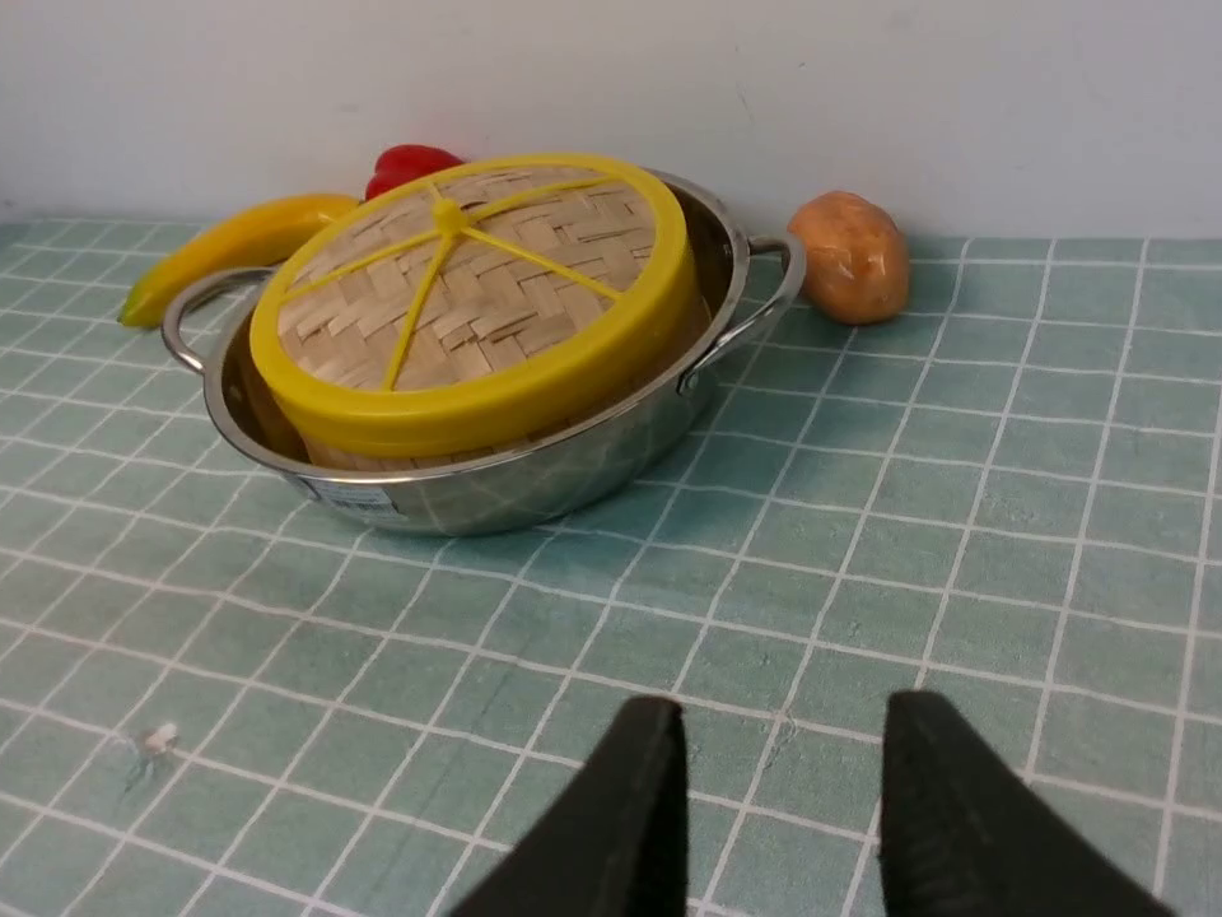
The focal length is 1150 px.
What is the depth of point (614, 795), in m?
0.093
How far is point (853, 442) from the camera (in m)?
0.561
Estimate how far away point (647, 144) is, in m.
0.698
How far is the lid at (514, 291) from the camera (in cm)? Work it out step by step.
Real size: about 20.9 cm
Edge pixels: (265, 381), (684, 231)
Size in the image = sqrt((684 - 265)^2 + (381 - 231)^2) = 445 px
Distance from the camera = focal length * real size / size in the image = 1150 * 20.9 / 445 = 54.0 cm
